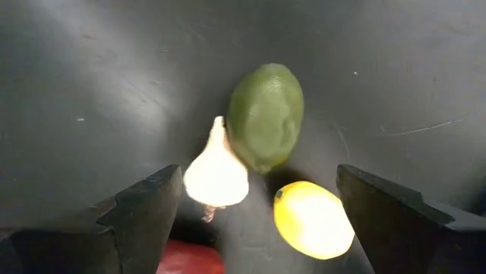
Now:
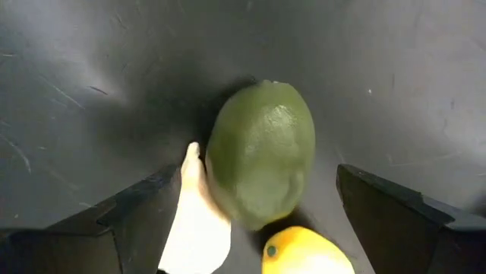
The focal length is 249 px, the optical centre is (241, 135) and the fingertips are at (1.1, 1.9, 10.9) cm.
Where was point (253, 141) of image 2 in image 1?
[256, 102]
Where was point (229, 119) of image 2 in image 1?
[239, 90]
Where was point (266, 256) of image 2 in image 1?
[275, 198]
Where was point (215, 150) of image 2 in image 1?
[231, 114]
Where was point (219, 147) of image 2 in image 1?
[233, 111]
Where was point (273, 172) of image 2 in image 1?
[272, 124]
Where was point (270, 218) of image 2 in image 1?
[273, 160]
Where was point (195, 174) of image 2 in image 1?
[220, 136]
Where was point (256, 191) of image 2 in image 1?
[260, 138]
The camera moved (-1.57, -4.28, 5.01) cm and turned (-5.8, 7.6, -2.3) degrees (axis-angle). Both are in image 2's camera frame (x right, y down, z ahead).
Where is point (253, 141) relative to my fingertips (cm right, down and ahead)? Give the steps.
In image 1: (256, 102)
Lens distortion: small
Corrected for the turn = (256, 102) rotated by (5.8, -7.6, 2.3) degrees = (225, 76)
Disparity in y = 76 - 141 = -65 px
Pixels from centre = 76 - 135 = -59 px
Depth = (focal length · move down - pixels from centre · move ahead) / disparity = (249 · (-4.28) - (-59) · 5.01) / (-65) = (-1065.72 - (-295.59)) / (-65) = -770.13 / (-65) = 11.8 cm
Right of the camera = (x - centre x) · depth / focal length = (253 - 241) · 11.8 / 249 = 0.6 cm
Down from the camera = (y - centre y) · depth / focal length = (141 - 135) · 11.8 / 249 = 0.3 cm
Offset = (right, down, depth) - fingertips = (0.6, 0.3, 11.8) - (1.1, 1.9, 10.9) = (-0.5, -1.6, 0.9) cm
Would closing now pinch that exact spot? maybe
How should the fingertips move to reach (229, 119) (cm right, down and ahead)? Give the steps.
In image 1: (239, 90)
Lens distortion: small
Corrected for the turn = (239, 90) rotated by (5.8, -7.6, 2.3) degrees = (208, 62)
Disparity in y = 62 - 119 = -57 px
Pixels from centre = 62 - 135 = -73 px
Depth = (focal length · move down - pixels from centre · move ahead) / disparity = (249 · (-4.28) - (-73) · 5.01) / (-57) = (-1065.72 - (-365.73)) / (-57) = -699.99 / (-57) = 12.3 cm
Right of the camera = (x - centre x) · depth / focal length = (229 - 241) · 12.3 / 249 = -0.6 cm
Down from the camera = (y - centre y) · depth / focal length = (119 - 135) · 12.3 / 249 = -0.8 cm
Offset = (right, down, depth) - fingertips = (-0.6, -0.8, 12.3) - (1.1, 1.9, 10.9) = (-1.7, -2.7, 1.4) cm
Would closing now pinch that exact spot? no
